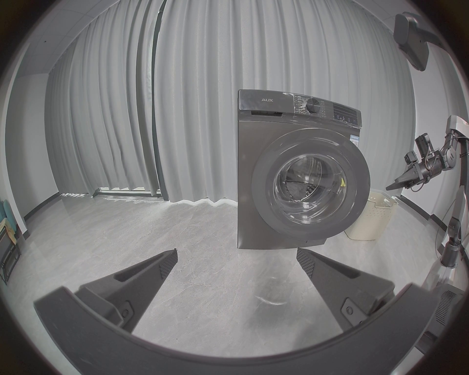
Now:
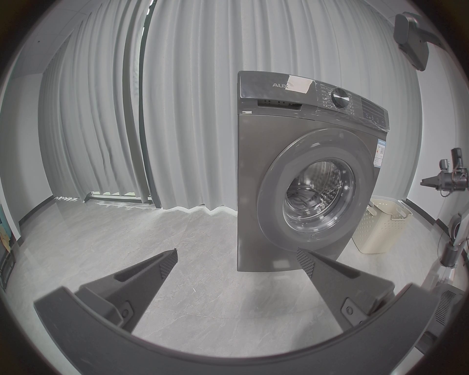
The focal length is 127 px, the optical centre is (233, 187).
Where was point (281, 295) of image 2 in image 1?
[275, 269]
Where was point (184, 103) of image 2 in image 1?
[192, 107]
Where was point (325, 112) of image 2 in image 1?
[301, 117]
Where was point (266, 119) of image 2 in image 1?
[257, 123]
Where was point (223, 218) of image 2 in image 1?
[225, 208]
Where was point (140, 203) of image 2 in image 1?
[149, 196]
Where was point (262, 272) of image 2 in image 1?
[259, 250]
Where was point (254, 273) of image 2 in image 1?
[252, 250]
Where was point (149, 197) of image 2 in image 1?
[158, 191]
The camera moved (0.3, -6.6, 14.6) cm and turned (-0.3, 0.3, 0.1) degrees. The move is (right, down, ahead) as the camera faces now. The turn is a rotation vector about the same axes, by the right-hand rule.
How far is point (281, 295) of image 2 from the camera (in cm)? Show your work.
Match in image 1: (275, 269)
Lens distortion: too large to triangulate
Depth by eye ≈ 46.9 cm
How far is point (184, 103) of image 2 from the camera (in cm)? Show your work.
Match in image 1: (192, 107)
Lens distortion: too large to triangulate
Depth by eye ≈ 75.2 cm
